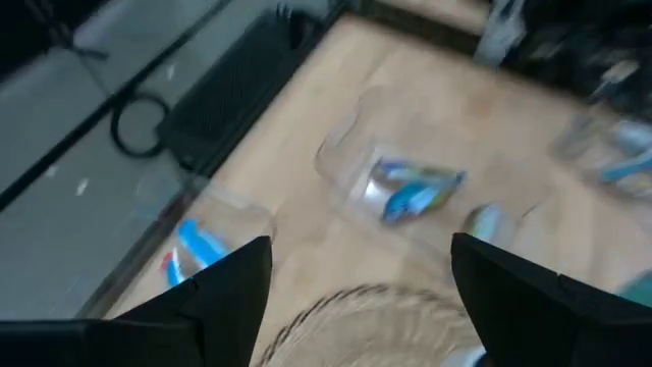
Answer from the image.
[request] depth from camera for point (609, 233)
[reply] 47.2 cm
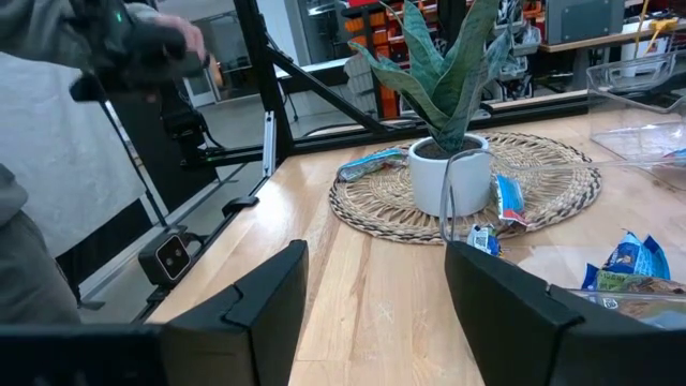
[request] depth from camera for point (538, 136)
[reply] 58.5 cm
